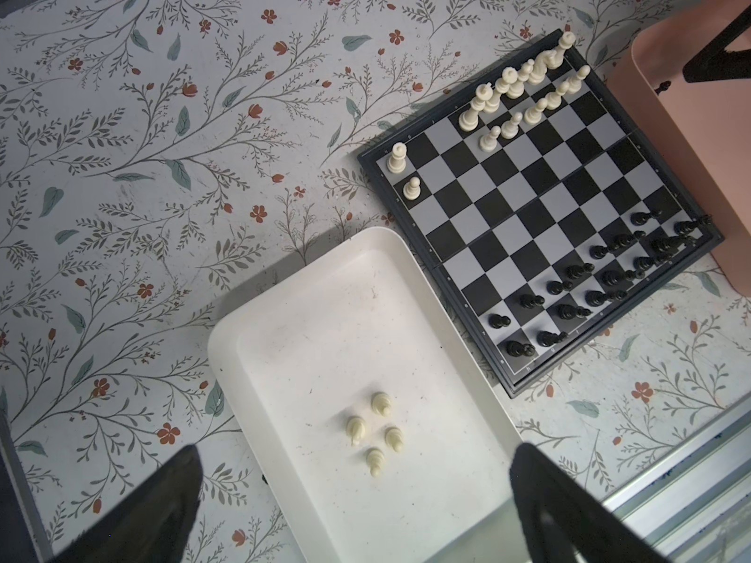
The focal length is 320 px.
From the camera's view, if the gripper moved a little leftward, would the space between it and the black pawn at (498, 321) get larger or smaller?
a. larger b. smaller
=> a. larger
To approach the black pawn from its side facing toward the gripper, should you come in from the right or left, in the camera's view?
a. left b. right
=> a. left
